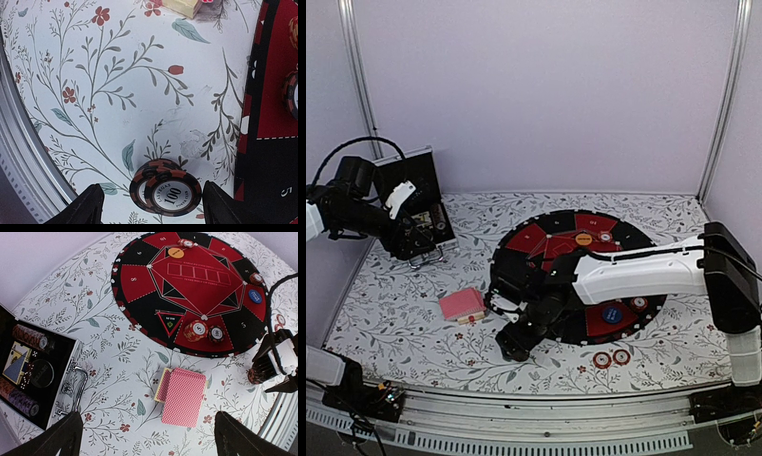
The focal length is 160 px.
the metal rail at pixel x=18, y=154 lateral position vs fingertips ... Left by 0.18 m
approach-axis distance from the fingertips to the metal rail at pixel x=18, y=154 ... 0.06 m
